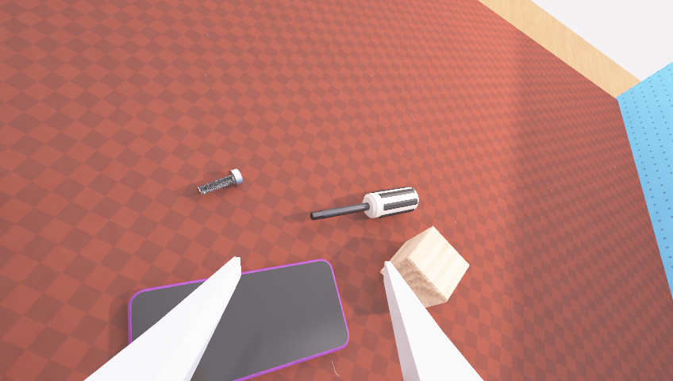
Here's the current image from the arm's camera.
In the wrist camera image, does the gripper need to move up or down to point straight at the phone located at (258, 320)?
Down
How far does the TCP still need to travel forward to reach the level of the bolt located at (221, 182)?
About 5.2 in
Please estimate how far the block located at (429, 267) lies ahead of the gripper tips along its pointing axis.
About 4.5 in
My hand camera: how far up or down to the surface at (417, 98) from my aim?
Up: 2.4 in
